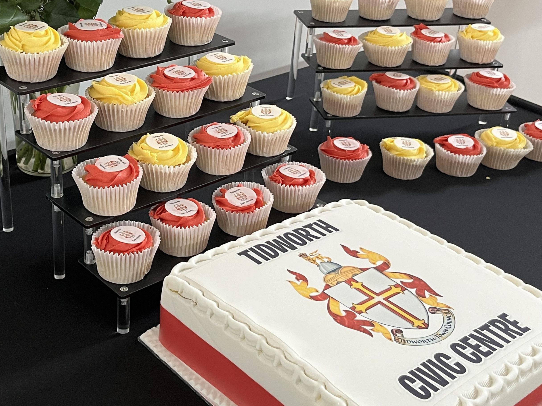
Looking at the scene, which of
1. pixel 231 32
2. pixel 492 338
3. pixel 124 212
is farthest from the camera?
pixel 231 32

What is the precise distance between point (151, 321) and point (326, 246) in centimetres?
27

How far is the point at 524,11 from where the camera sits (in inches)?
98.3

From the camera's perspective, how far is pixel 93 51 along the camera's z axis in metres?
1.16

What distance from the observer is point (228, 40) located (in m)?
1.34

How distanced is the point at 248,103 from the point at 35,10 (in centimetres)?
36

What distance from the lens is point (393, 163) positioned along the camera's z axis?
153 centimetres

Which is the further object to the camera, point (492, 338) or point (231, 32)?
point (231, 32)

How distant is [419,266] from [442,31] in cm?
130

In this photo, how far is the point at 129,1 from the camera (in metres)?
1.57

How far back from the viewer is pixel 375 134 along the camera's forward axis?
1712mm

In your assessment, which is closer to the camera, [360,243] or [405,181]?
[360,243]

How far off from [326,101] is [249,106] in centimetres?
24

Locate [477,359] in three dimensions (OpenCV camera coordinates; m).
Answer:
(0.24, 0.18, 0.89)

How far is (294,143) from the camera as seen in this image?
1.62m

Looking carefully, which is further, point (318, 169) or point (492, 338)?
point (318, 169)

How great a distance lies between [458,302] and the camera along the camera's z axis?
38.8 inches

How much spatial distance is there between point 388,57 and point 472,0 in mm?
265

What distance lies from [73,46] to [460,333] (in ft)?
2.26

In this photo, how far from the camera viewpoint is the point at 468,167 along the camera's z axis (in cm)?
157

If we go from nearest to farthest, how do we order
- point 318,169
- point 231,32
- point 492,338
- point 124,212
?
point 492,338, point 124,212, point 318,169, point 231,32

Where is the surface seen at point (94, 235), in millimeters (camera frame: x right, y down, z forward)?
(-247, 45, 1083)

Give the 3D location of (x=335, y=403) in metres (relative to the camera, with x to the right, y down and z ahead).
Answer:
(0.07, 0.21, 0.82)
